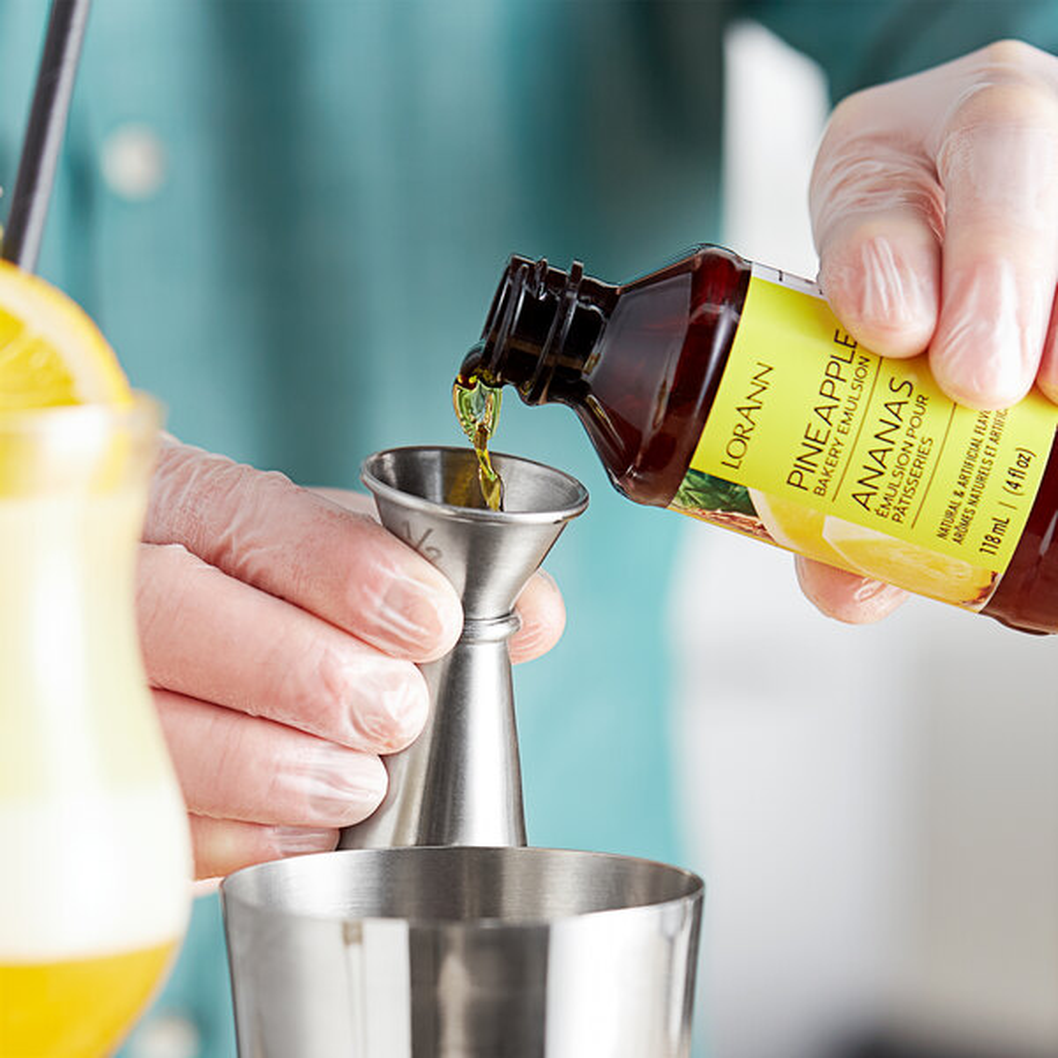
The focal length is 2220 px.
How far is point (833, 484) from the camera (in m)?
0.425
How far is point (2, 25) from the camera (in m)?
0.630
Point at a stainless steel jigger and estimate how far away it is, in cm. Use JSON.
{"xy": [478, 663], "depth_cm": 44.2}
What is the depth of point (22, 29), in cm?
63.2
